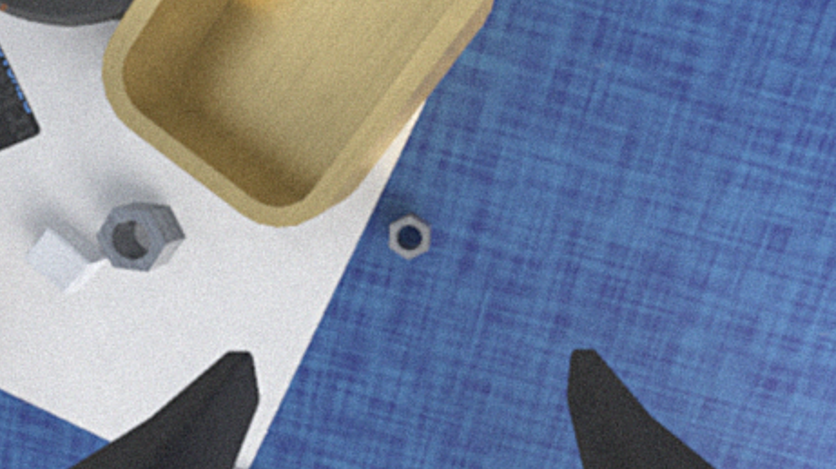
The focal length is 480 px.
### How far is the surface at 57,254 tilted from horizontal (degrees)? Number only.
1

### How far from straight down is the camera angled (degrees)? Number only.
15

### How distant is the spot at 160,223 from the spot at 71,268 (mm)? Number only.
45

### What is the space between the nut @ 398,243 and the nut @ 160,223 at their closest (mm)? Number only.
90

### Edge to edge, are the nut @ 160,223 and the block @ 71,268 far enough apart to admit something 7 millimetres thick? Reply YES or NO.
YES

